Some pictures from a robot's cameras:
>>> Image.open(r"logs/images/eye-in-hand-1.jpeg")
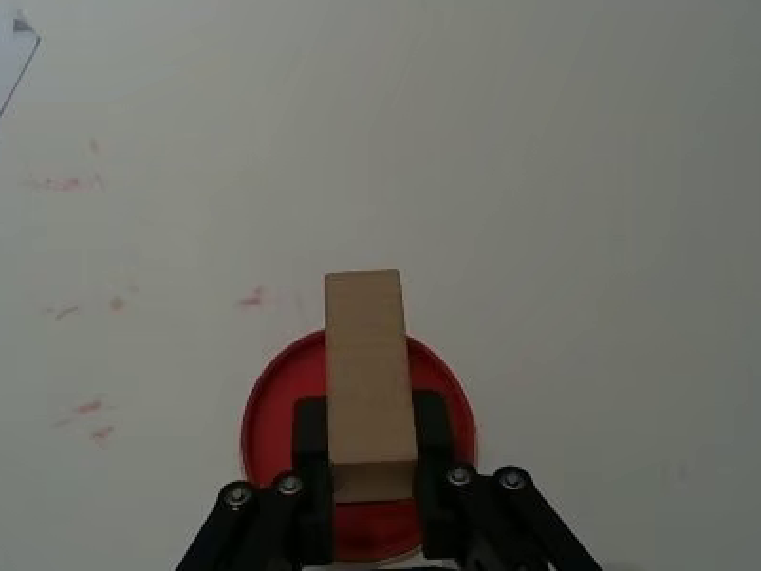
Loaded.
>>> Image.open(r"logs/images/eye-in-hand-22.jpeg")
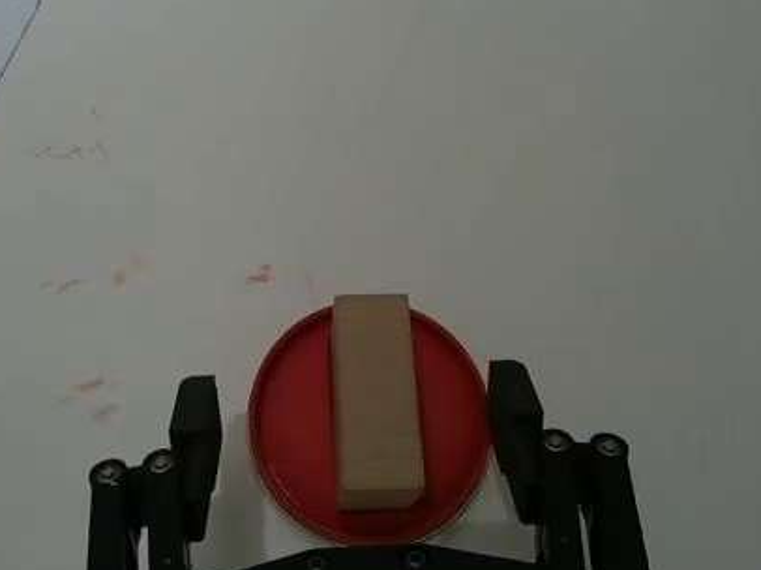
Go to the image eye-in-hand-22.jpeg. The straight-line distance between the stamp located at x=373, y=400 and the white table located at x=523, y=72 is 15.0 cm.
